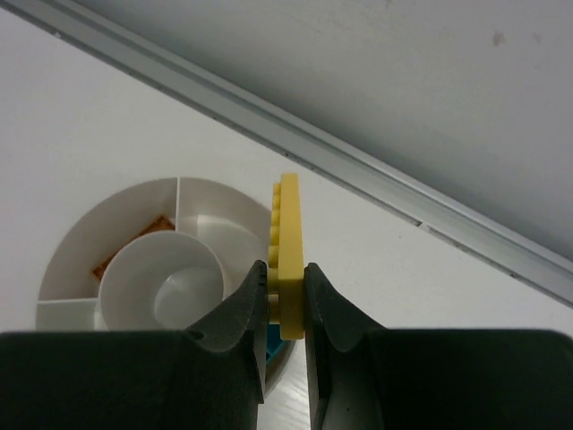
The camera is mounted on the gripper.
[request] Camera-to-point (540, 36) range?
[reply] By my estimate, point (540, 36) is 21.5 centimetres from the camera.
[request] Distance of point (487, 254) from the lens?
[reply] The camera depth at point (487, 254) is 34.1 centimetres.
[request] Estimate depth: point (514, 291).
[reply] The estimated depth of point (514, 291) from the camera is 31.5 centimetres.
